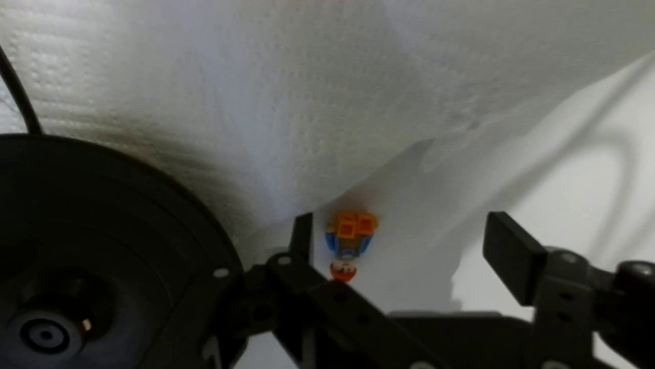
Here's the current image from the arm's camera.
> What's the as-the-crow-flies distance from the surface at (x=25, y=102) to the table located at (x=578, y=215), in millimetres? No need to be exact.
~238 millimetres.
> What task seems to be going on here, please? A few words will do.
Picking up a small toy figure
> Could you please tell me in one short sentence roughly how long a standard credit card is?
A standard credit card is about 8.6 centimetres long.
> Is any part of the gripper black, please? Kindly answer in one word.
Yes
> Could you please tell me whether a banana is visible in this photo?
No, there is no banana visible in the photo.
